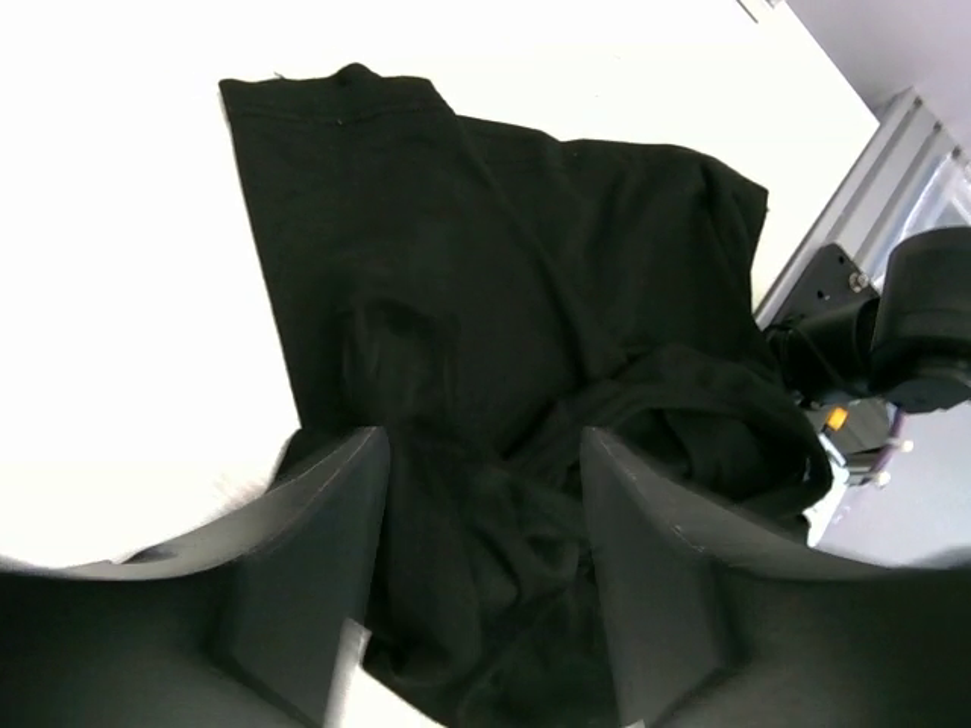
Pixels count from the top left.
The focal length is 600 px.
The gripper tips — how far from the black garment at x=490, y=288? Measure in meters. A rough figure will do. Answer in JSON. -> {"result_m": 0.20}
